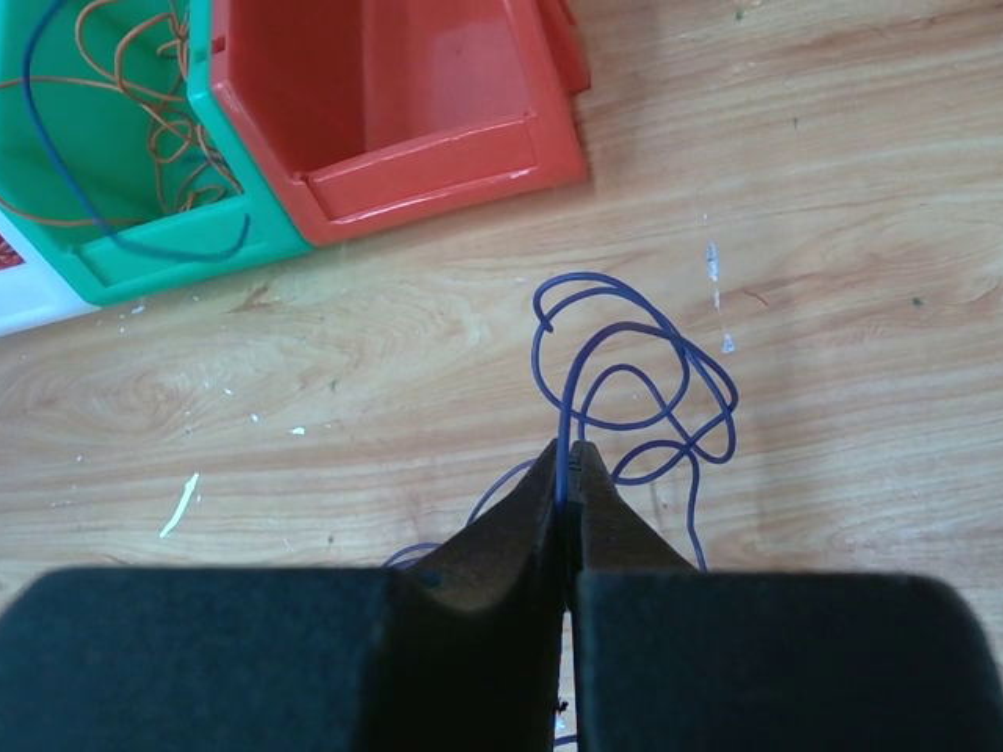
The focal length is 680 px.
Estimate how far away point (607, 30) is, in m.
0.28
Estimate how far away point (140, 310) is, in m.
0.34
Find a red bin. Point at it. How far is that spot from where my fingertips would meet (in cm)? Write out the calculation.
Where the fingertips would meet: at (573, 461), depth ≈ 14.9 cm
Red bin: at (392, 97), depth ≈ 30.8 cm
Forward = object depth − fingertip depth = 30.8 − 14.9 = 15.9 cm
Right of the fingertips ≈ -9.0 cm
Down from the fingertips ≈ -14.6 cm
Distance = √(forward² + right² + down²) = √(15.9² + (-9.0)² + (-14.6)²) = 23.4 cm
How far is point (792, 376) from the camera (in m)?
0.23
